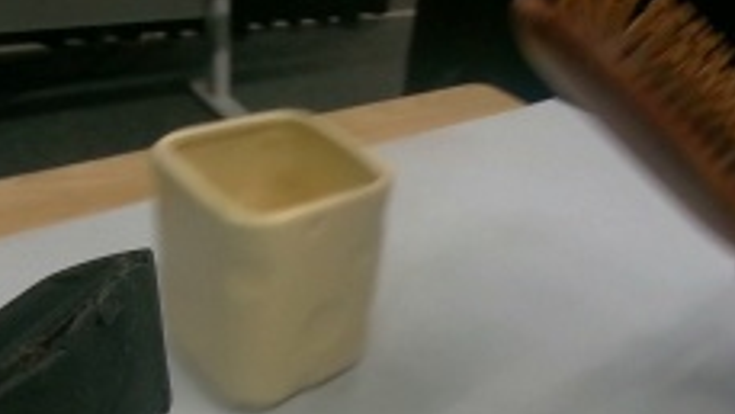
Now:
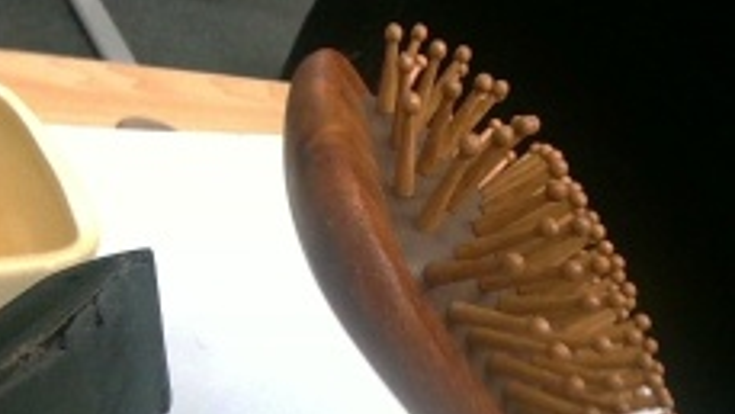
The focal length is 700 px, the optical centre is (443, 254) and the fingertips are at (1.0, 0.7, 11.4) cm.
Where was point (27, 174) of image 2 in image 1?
[329, 157]
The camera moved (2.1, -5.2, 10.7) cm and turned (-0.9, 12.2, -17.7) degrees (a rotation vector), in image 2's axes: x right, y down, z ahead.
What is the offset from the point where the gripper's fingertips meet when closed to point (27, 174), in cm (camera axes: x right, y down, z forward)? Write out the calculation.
Same point in image 1: (329, 157)
Lens distortion: small
With the camera's turn undone = (329, 157) rotated by (0.9, -12.2, 17.7) degrees = (210, 85)
Disparity in x = 210 - 27 = 183 px
Pixels from centre = 210 - 443 = -233 px
Depth = (focal length × move right - pixels from centre × move ahead) / disparity = (700 × 2.1 - (-233) × 10.7) / 183 = (1470 - (-2493.1)) / 183 = 3963.1 / 183 = 21.7 cm
Right of the camera ≈ -13.1 cm
Down from the camera ≈ -2.5 cm
Offset = (right, down, depth) - fingertips = (-13.1, -2.5, 21.7) - (1.0, 0.7, 11.4) = (-14.1, -3.2, 10.3) cm
Between the fingers? no
